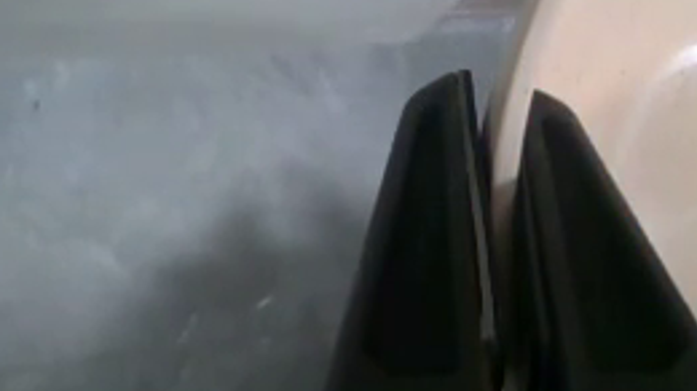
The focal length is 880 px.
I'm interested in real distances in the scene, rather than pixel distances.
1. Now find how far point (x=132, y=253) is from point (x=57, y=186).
7.9 centimetres
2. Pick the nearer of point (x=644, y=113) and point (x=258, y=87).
point (x=644, y=113)
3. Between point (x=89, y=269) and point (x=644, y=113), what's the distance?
62.7 centimetres
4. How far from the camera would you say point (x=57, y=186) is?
72.0 centimetres
